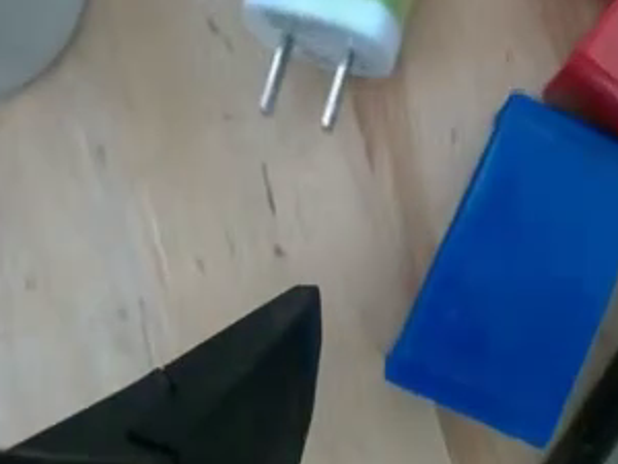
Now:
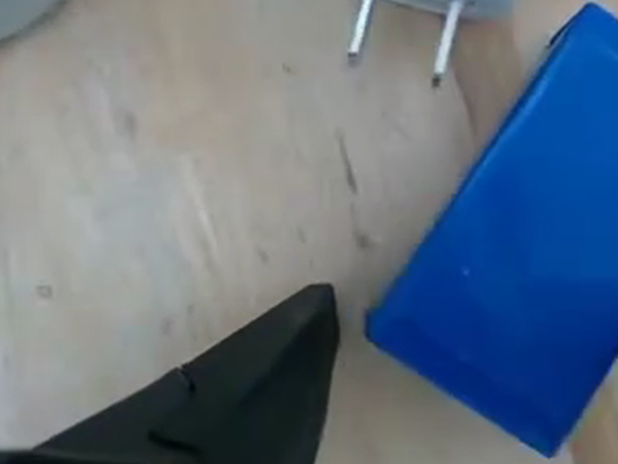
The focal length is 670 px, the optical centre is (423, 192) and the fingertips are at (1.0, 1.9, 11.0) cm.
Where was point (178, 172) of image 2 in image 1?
[137, 194]
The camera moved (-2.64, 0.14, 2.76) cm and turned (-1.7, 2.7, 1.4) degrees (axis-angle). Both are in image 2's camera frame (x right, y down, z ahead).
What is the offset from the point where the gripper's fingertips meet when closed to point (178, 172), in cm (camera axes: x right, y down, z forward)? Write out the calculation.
In image 1: (137, 194)
Lens distortion: small
Corrected for the turn = (137, 194) rotated by (1.7, -2.7, -1.4) degrees = (99, 181)
Shift in x = 99 − 178 = -79 px
Pixels from centre = 99 − 423 = -324 px
Depth = (focal length × move right − pixels from centre × move ahead) ÷ shift = (670 × (-2.64) − (-324) × 2.76) ÷ (-79) = (-1768.8 − (-894.24)) ÷ (-79) = -874.56 ÷ (-79) = 11.1 cm
Right of the camera = (x − centre x) × depth ÷ focal length = (178 − 423) × 11.1 ÷ 670 = -4.1 cm
Down from the camera = (y − centre y) × depth ÷ focal length = (172 − 192) × 11.1 ÷ 670 = -0.3 cm
Offset = (right, down, depth) − fingertips = (-4.1, -0.3, 11.1) − (1.0, 1.9, 11.0) = (-5.1, -2.2, 0.1) cm
Between the fingers? no
